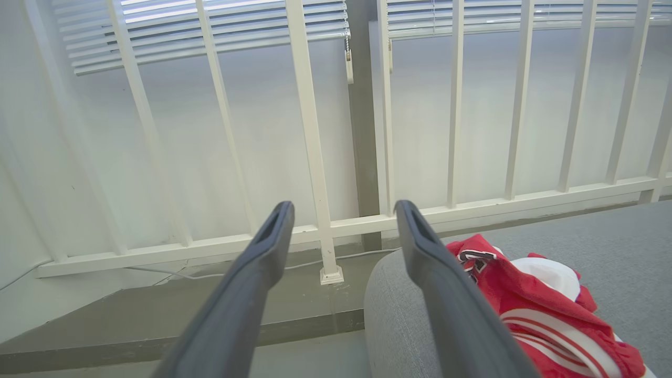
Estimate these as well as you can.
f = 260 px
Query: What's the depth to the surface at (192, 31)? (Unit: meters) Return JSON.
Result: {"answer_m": 0.638}
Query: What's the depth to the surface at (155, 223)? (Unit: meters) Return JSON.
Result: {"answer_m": 0.943}
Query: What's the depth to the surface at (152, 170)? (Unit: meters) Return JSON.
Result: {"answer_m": 0.885}
